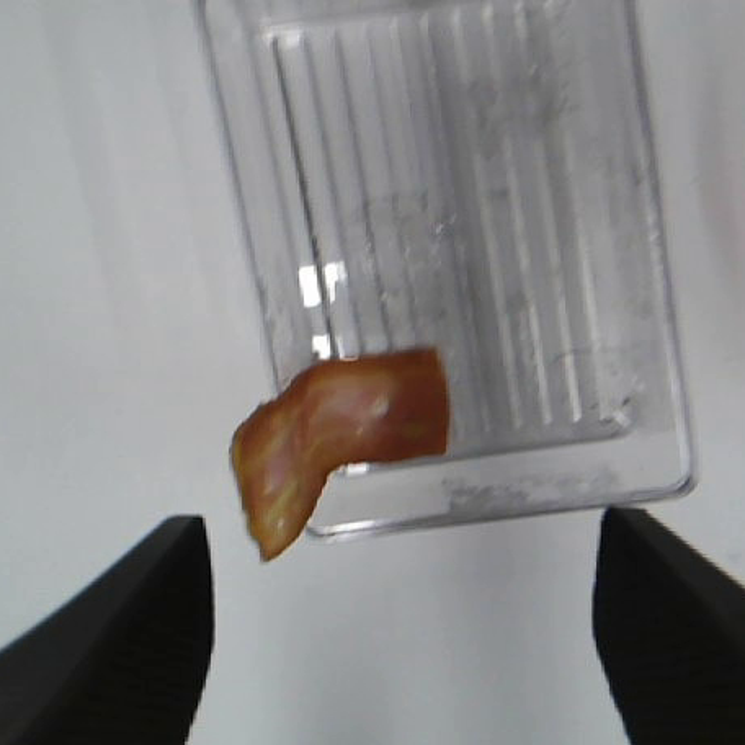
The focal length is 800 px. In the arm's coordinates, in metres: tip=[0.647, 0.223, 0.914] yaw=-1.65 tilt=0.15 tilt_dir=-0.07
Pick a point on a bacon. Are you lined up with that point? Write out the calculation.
Bacon: at (378, 407)
Spot straight below the gripper: (390, 336)
Error right in the picture ≈ -0.004 m
Error up in the picture ≈ -0.026 m
Picture right, in the arm's axes = (cos(yaw), sin(yaw)) = (cos(-1.65), sin(-1.65)) = (-0.079, -0.997)
Picture up, in the arm's axes = (-sin(yaw), cos(yaw)) = (0.997, -0.079)
Move = error right × picture right + error up × picture up = -0.004 × (-0.079, -0.997) + (-0.026) × (0.997, -0.079) = (-0.026, 0.006) m
Target = tip + move = (0.647, 0.223) + (-0.026, 0.006) = (0.621, 0.229) m
Distance to move = √((-0.026)² + 0.006²) = 0.027 m
Lined up (within 0.02 m)? 0.027 ≥ 0.02, so no
